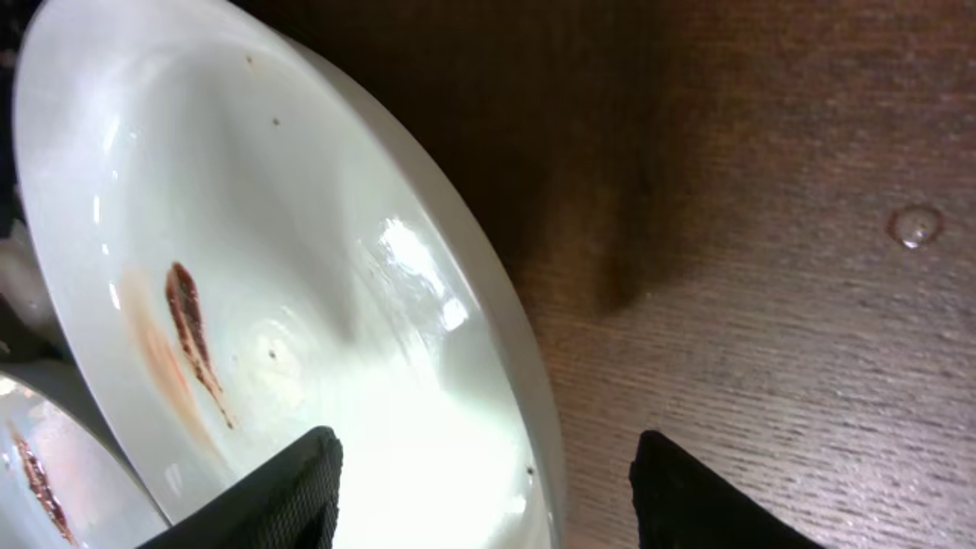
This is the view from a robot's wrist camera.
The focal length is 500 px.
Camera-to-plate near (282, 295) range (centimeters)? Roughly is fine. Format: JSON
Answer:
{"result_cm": 14}
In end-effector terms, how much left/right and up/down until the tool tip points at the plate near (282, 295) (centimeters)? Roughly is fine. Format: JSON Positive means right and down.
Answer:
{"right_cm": -6, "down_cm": -1}
